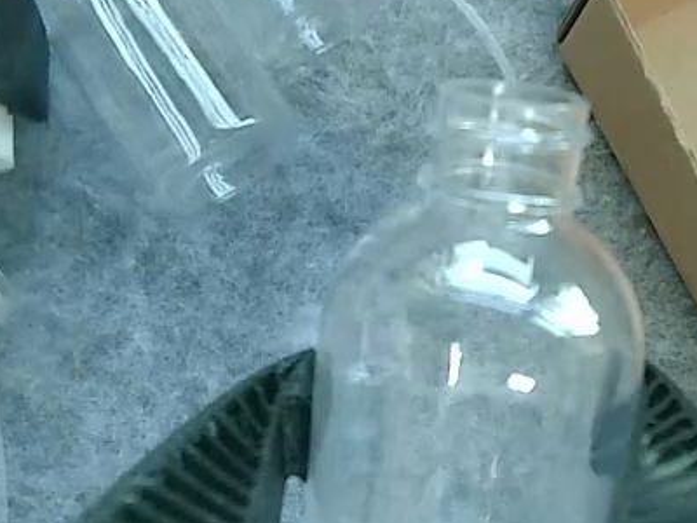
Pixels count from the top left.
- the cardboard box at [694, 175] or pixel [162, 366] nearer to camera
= cardboard box at [694, 175]
